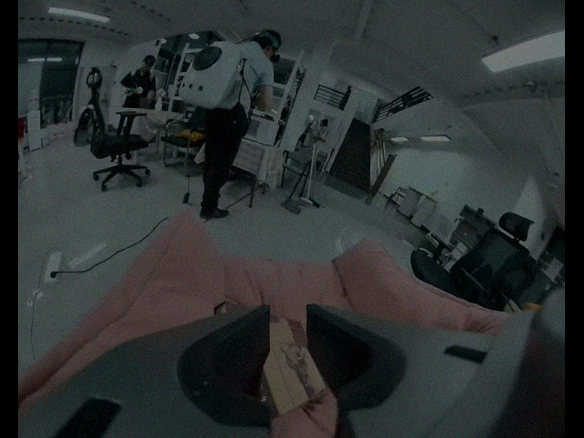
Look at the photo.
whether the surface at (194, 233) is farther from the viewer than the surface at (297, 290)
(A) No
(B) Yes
(A) No
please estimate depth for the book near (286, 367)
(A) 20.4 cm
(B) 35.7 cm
(A) 20.4 cm
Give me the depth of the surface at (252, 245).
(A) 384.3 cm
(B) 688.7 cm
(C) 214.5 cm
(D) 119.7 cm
(D) 119.7 cm
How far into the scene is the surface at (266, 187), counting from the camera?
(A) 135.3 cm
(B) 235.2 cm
(B) 235.2 cm
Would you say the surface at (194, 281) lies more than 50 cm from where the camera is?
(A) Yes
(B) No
(B) No
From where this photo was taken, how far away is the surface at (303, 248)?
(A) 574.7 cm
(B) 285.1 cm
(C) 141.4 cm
(C) 141.4 cm
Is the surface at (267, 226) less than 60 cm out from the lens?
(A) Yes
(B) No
(B) No
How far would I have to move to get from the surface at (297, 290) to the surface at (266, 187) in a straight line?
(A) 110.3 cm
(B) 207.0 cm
(B) 207.0 cm
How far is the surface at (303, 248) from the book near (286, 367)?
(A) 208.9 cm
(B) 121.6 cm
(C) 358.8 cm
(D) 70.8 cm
(B) 121.6 cm
